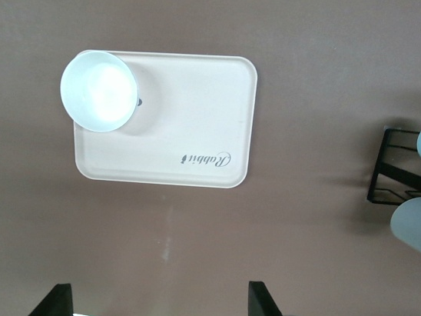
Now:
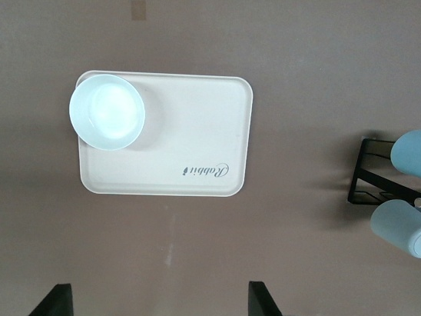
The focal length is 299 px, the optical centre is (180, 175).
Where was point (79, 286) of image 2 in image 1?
[75, 278]
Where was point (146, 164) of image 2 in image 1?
[143, 150]
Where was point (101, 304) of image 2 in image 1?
[96, 296]
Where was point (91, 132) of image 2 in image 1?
[83, 113]
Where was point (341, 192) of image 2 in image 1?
[359, 189]
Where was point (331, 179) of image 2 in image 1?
[348, 174]
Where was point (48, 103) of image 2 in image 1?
[45, 84]
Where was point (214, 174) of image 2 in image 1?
[215, 164]
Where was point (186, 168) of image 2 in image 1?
[184, 156]
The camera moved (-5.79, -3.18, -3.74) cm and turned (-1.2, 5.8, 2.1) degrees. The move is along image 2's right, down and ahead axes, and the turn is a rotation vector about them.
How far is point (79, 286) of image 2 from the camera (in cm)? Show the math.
In image 1: (75, 278)
Lens distortion: small
Without the rotation = (75, 278) rotated by (1.2, -5.8, -2.1) degrees = (44, 280)
Disparity in x = 44 − 79 = -35 px
Pixels from centre = 44 − 180 = -136 px
Depth = (focal length × move right − pixels from centre × move ahead) ÷ disparity = (299 × (-5.79) − (-136) × (-3.74)) ÷ (-35) = (-1731.21 − 508.64) ÷ (-35) = -2239.85 ÷ (-35) = 64.0 cm
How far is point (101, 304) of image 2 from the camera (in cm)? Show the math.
In image 1: (96, 296)
Lens distortion: small
Without the rotation = (96, 296) rotated by (1.2, -5.8, -2.1) degrees = (68, 296)
Disparity in x = 68 − 101 = -33 px
Pixels from centre = 68 − 180 = -112 px
Depth = (focal length × move right − pixels from centre × move ahead) ÷ disparity = (299 × (-5.79) − (-112) × (-3.74)) ÷ (-33) = (-1731.21 − 418.88) ÷ (-33) = -2150.09 ÷ (-33) = 65.2 cm
